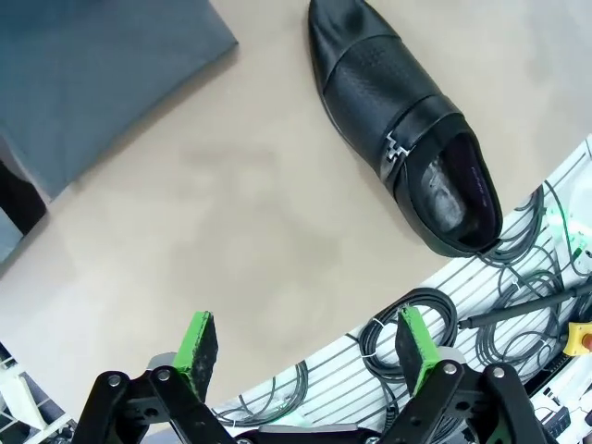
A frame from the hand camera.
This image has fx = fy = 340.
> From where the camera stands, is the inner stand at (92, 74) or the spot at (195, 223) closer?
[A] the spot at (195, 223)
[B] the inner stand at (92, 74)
B
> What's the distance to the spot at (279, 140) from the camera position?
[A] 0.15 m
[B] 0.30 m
B
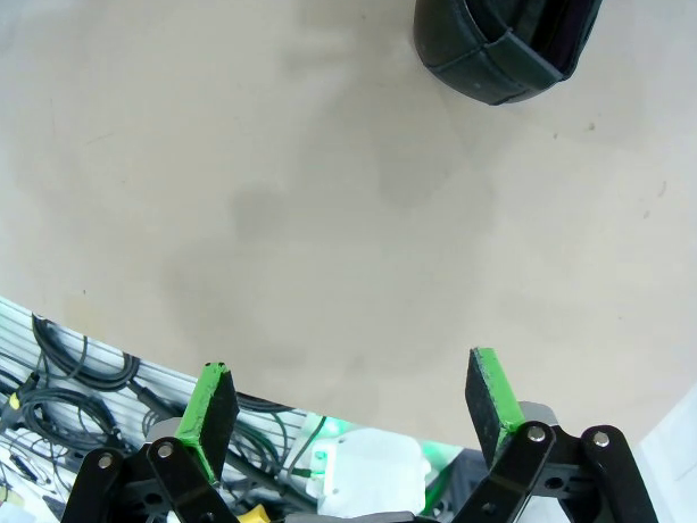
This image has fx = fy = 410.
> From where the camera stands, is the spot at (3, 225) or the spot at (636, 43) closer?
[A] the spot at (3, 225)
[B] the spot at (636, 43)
B
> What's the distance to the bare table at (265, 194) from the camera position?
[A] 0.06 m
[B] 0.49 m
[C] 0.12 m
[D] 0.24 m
D
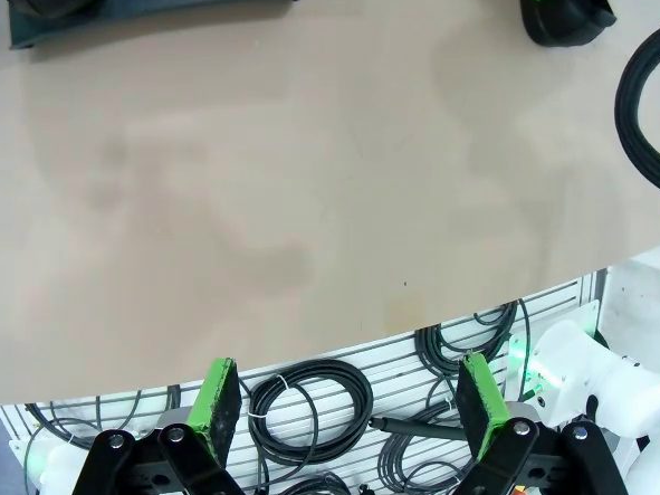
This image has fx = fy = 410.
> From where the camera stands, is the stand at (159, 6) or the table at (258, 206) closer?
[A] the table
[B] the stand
B
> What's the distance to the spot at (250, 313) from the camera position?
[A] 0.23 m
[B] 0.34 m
B
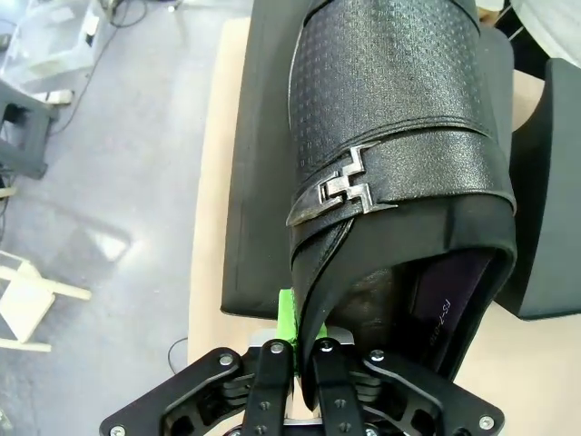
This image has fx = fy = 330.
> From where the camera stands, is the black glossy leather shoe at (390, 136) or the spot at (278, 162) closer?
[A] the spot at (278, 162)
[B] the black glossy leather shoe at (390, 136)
B
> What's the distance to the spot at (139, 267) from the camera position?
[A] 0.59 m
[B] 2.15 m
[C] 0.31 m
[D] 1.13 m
D
